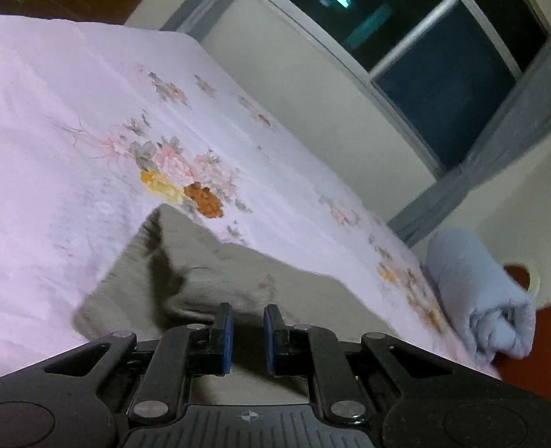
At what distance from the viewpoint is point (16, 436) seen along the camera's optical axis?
0.038 metres

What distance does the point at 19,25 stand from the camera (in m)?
0.306

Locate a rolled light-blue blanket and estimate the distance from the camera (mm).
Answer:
(475, 294), 1062 mm

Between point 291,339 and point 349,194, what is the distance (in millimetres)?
1200

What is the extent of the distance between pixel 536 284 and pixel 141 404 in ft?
6.098

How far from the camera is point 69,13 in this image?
4.563 ft

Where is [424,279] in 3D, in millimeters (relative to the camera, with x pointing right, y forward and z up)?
(662, 1378, -238)

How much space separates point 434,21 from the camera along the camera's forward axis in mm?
1531

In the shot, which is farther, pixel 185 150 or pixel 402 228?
pixel 402 228

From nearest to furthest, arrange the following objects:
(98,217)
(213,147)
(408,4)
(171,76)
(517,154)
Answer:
(98,217) < (213,147) < (171,76) < (408,4) < (517,154)

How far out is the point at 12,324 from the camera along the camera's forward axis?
0.132m

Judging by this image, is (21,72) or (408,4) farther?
(408,4)

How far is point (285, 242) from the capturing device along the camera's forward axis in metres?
0.495

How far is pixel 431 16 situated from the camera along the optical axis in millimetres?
1516

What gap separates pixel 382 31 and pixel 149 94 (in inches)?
63.20

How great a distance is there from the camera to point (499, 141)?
65.04 inches

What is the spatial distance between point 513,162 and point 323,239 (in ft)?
6.422

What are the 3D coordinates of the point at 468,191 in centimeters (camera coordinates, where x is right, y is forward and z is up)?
(119.7, 183.1, 20.5)
